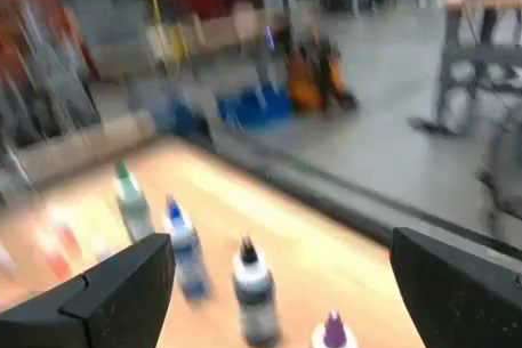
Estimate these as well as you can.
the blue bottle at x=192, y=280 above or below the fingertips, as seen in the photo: below
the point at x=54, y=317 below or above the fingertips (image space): below
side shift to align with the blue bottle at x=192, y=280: left by 7.0 cm
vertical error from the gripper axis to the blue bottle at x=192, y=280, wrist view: down by 18.5 cm
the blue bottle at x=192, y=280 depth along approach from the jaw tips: 23.8 cm
